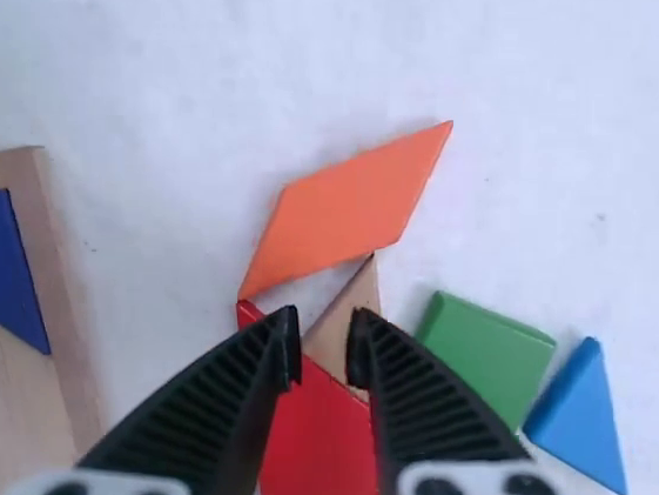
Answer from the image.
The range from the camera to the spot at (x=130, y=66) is 5.8 inches.
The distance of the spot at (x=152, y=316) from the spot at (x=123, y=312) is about 0.3 inches.
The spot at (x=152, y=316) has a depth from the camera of 6.3 inches.
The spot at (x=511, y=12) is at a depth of 5.6 inches.
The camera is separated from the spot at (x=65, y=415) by 6.4 inches.
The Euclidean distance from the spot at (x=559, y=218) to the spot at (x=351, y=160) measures 2.4 inches.
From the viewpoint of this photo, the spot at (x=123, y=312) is 6.3 inches away.
